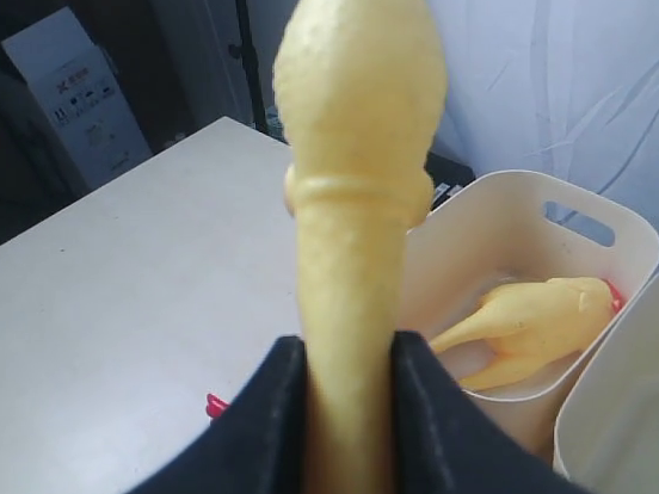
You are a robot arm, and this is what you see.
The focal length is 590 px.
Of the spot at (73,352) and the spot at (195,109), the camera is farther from the spot at (195,109).
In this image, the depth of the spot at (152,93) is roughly 1800 millimeters.
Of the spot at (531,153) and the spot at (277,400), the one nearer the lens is the spot at (277,400).
